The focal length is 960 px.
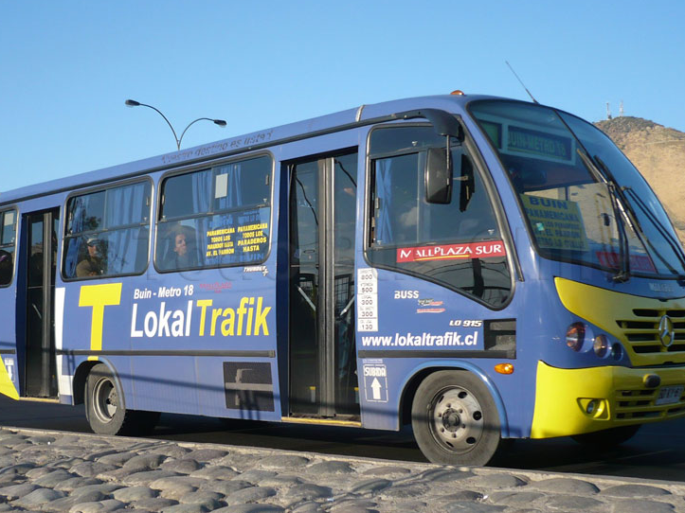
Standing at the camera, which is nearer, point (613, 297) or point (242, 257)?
point (613, 297)

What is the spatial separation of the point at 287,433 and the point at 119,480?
4.62 m

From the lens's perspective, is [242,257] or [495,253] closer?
[495,253]

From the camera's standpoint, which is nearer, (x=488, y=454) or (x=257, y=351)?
(x=488, y=454)

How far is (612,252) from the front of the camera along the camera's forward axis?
7417 mm

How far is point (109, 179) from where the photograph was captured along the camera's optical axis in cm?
1210

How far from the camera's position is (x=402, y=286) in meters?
8.02

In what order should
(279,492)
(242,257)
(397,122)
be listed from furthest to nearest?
(242,257)
(397,122)
(279,492)

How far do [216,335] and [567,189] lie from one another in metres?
4.22

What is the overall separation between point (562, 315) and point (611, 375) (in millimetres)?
566

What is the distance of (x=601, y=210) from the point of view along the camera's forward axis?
25.1 feet

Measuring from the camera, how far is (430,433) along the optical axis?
7.76 meters

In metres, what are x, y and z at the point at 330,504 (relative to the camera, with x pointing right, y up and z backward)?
(-0.08, -1.58, -6.12)

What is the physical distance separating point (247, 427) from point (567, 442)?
4.70 metres

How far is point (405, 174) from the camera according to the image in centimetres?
818

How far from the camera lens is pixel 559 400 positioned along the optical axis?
6.90 meters

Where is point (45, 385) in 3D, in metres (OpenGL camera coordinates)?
(-4.06, -1.77, -13.12)

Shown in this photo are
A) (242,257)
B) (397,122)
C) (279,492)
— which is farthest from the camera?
(242,257)

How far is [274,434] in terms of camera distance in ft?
38.9

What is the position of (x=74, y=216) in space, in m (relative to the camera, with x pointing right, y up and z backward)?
(-3.54, 0.53, -12.62)

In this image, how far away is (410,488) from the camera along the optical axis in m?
6.27

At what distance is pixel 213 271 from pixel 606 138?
14.0 feet

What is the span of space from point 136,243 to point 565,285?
19.9 feet
